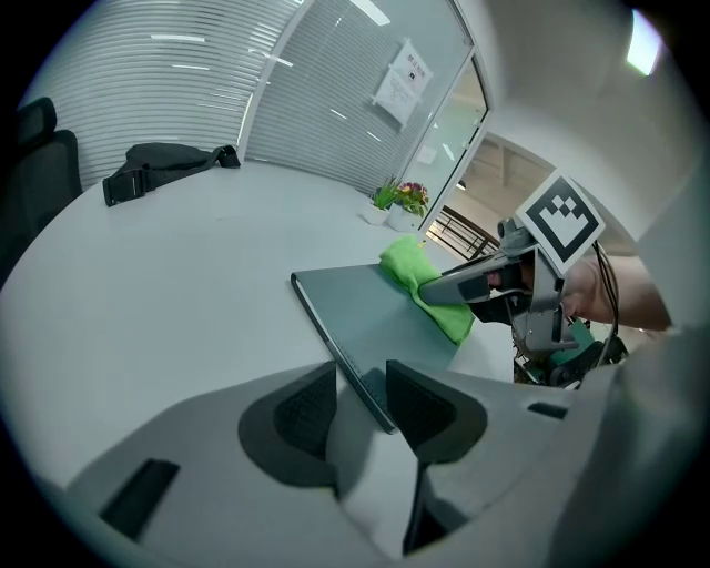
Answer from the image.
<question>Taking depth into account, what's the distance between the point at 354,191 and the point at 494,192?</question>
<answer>About 5651 mm, straight-line.</answer>
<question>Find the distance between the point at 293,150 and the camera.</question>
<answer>Depth: 635 mm.</answer>
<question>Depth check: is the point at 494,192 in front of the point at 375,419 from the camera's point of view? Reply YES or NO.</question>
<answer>NO.</answer>
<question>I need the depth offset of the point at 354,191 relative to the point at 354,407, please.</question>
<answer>Approximately 687 mm.</answer>
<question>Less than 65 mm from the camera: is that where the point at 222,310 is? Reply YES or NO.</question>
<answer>NO.</answer>
